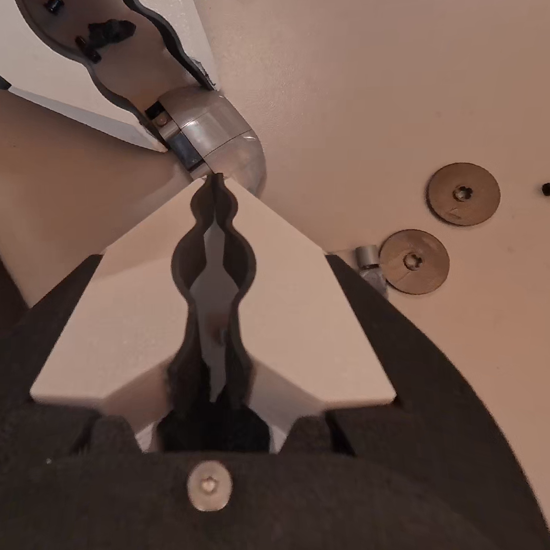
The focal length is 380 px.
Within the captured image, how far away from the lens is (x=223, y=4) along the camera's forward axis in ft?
0.529

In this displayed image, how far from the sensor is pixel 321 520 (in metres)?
0.053

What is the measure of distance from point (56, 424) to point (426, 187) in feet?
0.475

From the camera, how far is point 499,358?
6.02 inches

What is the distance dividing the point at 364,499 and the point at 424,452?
0.015m

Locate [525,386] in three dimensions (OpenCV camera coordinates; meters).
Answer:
(0.081, 0.034, 0.152)

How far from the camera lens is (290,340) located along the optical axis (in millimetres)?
78

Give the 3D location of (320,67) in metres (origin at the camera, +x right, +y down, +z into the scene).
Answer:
(0.019, -0.091, 0.158)

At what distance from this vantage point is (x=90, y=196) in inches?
6.40

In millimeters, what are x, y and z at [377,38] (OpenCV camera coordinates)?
(42, -101, 157)

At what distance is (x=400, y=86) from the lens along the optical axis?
156 millimetres

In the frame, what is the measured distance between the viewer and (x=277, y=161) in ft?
0.521

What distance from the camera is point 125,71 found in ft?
0.535

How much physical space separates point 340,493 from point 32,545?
3.7 centimetres

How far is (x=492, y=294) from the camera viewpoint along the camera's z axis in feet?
0.503
